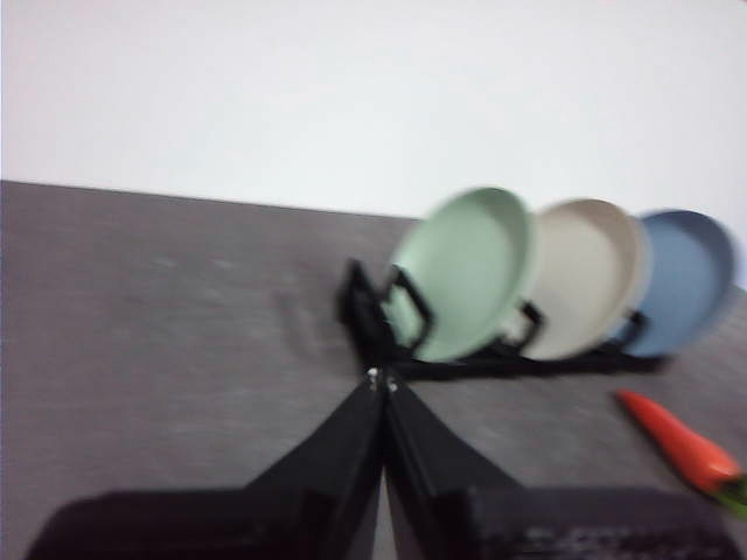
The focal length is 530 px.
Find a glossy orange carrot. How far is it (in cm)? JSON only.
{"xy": [704, 463], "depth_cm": 48.9}
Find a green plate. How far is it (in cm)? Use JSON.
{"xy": [468, 257], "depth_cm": 57.8}
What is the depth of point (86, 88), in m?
0.67
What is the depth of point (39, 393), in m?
0.42
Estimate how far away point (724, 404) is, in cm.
63.6
